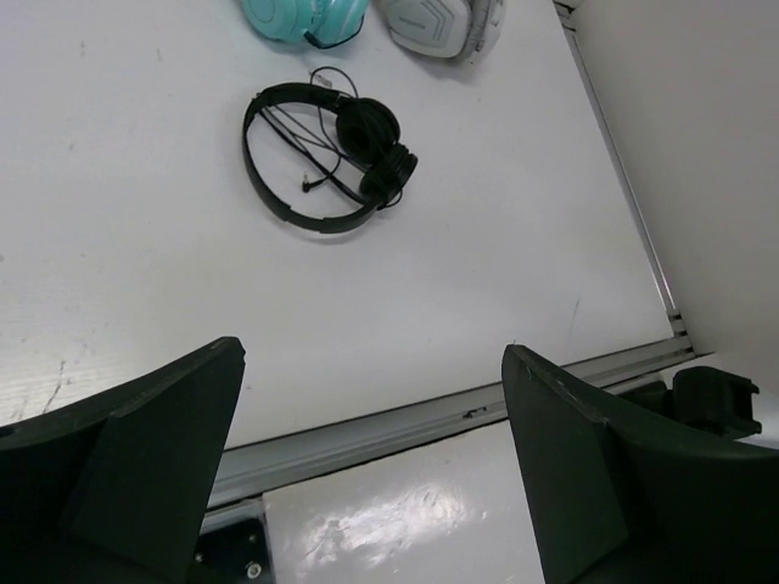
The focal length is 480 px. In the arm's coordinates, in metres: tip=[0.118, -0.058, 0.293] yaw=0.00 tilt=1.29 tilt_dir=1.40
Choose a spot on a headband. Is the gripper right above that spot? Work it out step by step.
Headband: pixel (302, 220)
Spot straight below the gripper: (202, 425)
Gap right in the image ≈ 0.063 m
Gap up in the image ≈ 0.195 m
Image right, in the arm's axes = (cos(yaw), sin(yaw)) = (cos(0.00), sin(0.00)) = (1.000, 0.000)
Image up, in the arm's axes = (-sin(yaw), cos(yaw)) = (0.000, 1.000)
Move = gap right × image right + gap up × image up = 0.063 × (1.000, 0.000) + 0.195 × (0.000, 1.000) = (0.063, 0.195) m
Target = tip + move = (0.118, -0.058) + (0.063, 0.195) = (0.181, 0.137) m
Distance to move = √(0.063² + 0.195²) = 0.205 m
Lined up (within 0.02 m)? 0.205 ≥ 0.02, so no
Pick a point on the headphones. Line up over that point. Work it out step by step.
Headphones: pixel (326, 152)
Spot straight below the gripper: (202, 425)
Gap right in the image ≈ 0.091 m
Gap up in the image ≈ 0.298 m
Image right, in the arm's axes = (cos(yaw), sin(yaw)) = (cos(0.00), sin(0.00)) = (1.000, 0.000)
Image up, in the arm's axes = (-sin(yaw), cos(yaw)) = (0.000, 1.000)
Move = gap right × image right + gap up × image up = 0.091 × (1.000, 0.000) + 0.298 × (0.000, 1.000) = (0.091, 0.298) m
Target = tip + move = (0.118, -0.058) + (0.091, 0.298) = (0.209, 0.240) m
Distance to move = √(0.091² + 0.298²) = 0.312 m
Lined up before the move (within 0.02 m)? 0.312 ≥ 0.02, so no
